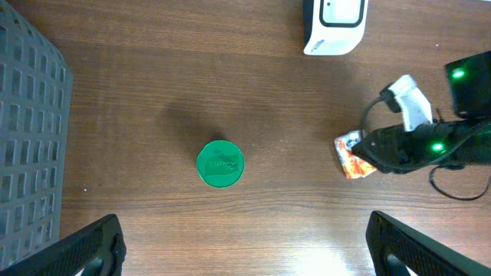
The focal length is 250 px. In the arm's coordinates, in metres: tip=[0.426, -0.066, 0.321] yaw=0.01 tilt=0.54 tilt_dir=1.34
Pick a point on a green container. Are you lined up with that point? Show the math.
Green container: at (220, 162)
Spot straight below the gripper: (220, 174)
Error right in the picture: about 0.000 m
Error up in the picture: about 0.017 m
Picture right, in the arm's axes = (cos(yaw), sin(yaw)) = (cos(0.01), sin(0.01)) = (1.000, 0.010)
Picture up, in the arm's axes = (-sin(yaw), cos(yaw)) = (-0.010, 1.000)
Move = error right * picture right + error up * picture up = 0.000 * (1.000, 0.010) + 0.017 * (-0.010, 1.000) = (0.000, 0.017) m
Target = tip + move = (0.426, -0.066) + (0.000, 0.017) = (0.426, -0.049) m
Distance to move = sqrt(0.000^2 + 0.017^2) = 0.017 m
Lined up (within 0.02 m)? 0.017 < 0.02, so yes
